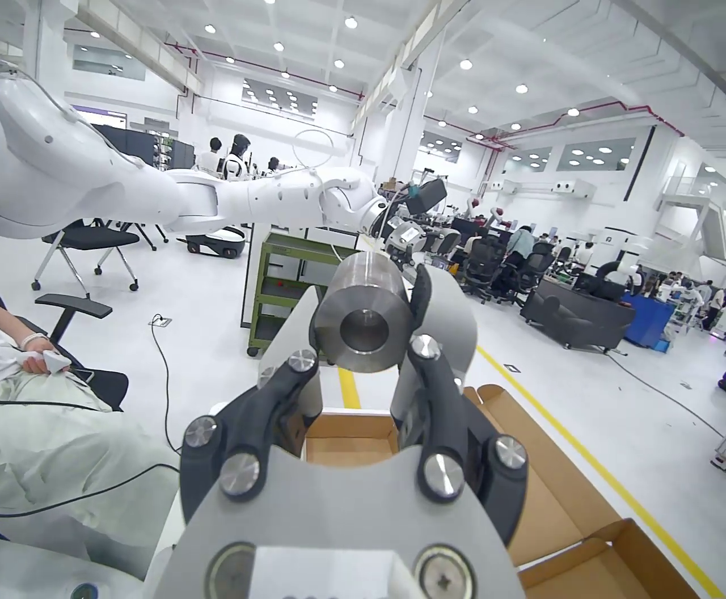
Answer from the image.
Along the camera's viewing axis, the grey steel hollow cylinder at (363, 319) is 11 centimeters out.
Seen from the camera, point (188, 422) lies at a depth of 118 centimeters.
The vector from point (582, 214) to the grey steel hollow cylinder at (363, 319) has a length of 635 centimeters.
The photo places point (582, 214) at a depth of 470 centimeters.
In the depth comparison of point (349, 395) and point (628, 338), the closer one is point (349, 395).
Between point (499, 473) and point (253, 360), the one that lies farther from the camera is point (253, 360).
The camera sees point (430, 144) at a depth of 584 centimeters.
